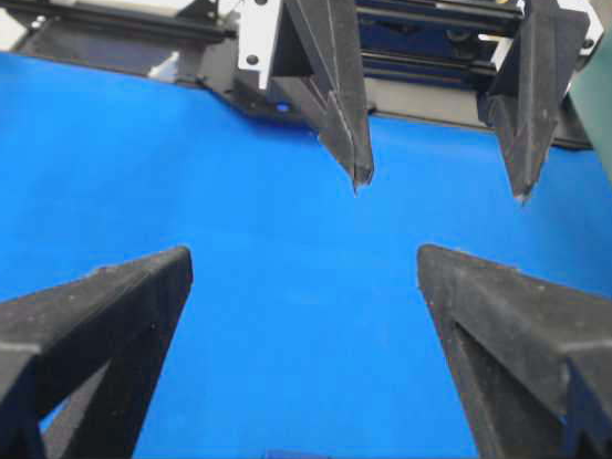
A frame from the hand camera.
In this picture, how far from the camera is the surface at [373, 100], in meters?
Around 0.800 meters
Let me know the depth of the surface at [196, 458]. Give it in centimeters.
Around 43.7 centimeters
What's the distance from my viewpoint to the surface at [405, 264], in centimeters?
Around 61.7 centimeters
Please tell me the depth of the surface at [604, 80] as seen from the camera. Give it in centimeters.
Around 86.3 centimeters
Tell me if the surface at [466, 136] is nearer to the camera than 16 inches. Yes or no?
No
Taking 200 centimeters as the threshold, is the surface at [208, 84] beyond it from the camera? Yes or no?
No
